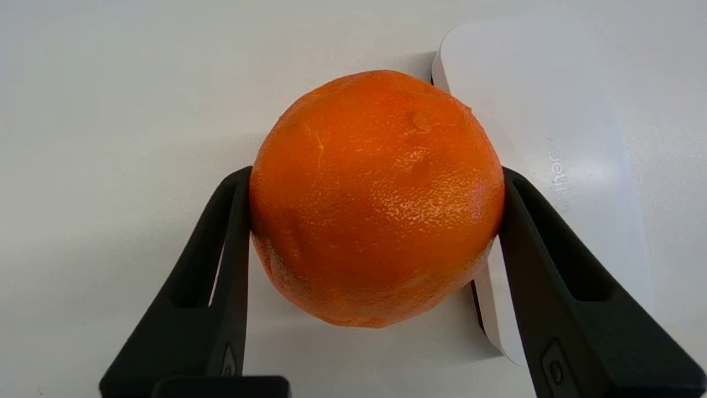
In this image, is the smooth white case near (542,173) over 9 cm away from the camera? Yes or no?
yes
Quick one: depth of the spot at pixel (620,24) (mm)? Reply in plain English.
The distance from the camera to the spot at pixel (620,24) is 192 mm.
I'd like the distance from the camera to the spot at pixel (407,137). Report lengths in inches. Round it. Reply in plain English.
From where the picture was taken, the spot at pixel (407,137) is about 4 in away.
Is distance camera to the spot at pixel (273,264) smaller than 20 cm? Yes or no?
yes
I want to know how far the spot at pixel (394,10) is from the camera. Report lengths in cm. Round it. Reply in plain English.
The distance from the camera to the spot at pixel (394,10) is 18 cm.
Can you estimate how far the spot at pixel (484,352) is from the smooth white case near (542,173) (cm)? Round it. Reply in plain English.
The distance separating the smooth white case near (542,173) and the spot at pixel (484,352) is roughly 8 cm.
